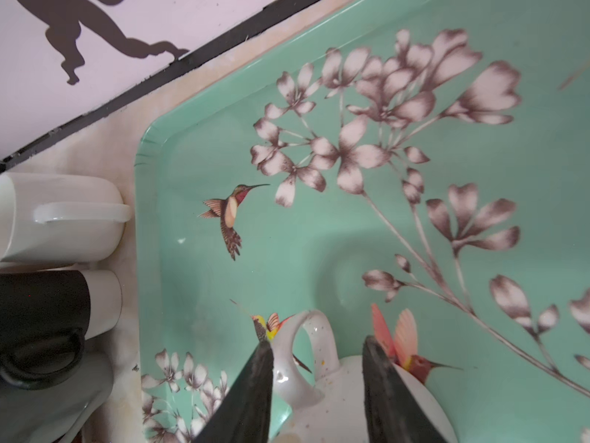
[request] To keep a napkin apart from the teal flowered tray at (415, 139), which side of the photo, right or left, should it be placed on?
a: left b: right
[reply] a
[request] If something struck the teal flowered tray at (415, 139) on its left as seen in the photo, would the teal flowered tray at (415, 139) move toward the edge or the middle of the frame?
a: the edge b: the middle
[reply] a
